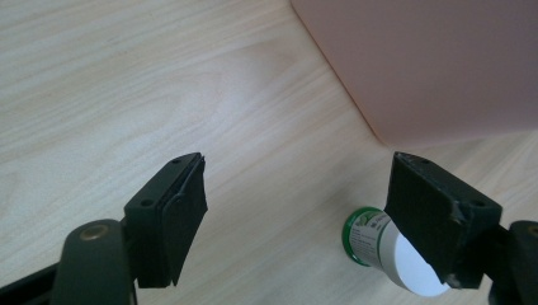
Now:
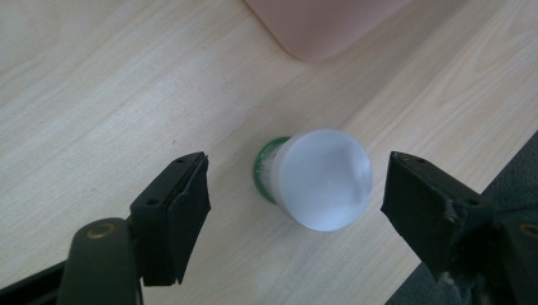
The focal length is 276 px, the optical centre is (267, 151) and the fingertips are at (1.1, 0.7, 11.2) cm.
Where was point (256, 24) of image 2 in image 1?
[356, 114]
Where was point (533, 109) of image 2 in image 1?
out of view
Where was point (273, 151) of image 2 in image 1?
[370, 221]
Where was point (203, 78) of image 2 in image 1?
[313, 152]
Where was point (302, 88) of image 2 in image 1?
[386, 168]
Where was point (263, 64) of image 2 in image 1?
[358, 145]
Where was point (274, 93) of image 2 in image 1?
[364, 170]
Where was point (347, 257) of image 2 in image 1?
out of view
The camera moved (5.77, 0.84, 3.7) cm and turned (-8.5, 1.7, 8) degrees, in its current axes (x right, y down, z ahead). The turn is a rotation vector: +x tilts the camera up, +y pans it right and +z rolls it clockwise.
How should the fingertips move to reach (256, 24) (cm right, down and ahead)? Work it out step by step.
Match in image 1: (356, 114)
Lens distortion: small
With the camera's turn undone = (356, 114) rotated by (8.5, -1.7, -8) degrees = (341, 60)
Parallax in x = 341 - 256 = 85 px
Pixels from centre = 341 - 267 = 74 px
Depth = (focal length · move right - pixels from centre · move ahead) / parallax = (276 · 5.77 - 74 · 3.7) / 85 = (1592.52 - 273.8) / 85 = 1318.72 / 85 = 15.5 cm
Right of the camera = (x - centre x) · depth / focal length = (256 - 267) · 15.5 / 276 = -0.6 cm
Down from the camera = (y - centre y) · depth / focal length = (24 - 151) · 15.5 / 276 = -7.1 cm
From the fingertips = (right, down, depth) - fingertips = (-0.6, -7.1, 15.5) - (1.1, 0.7, 11.2) = (-1.7, -7.8, 4.3) cm
Is that point where the fingertips would close? no
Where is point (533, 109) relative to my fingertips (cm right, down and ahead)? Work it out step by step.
Match in image 1: out of view, so can't triangulate
Depth ≈ 20.9 cm
Right of the camera ≈ 20.3 cm
Down from the camera ≈ -3.2 cm
From the fingertips = (right, down, depth) - fingertips = (20.3, -3.2, 20.9) - (1.1, 0.7, 11.2) = (19.2, -3.9, 9.7) cm
Is that point where the fingertips would close? no
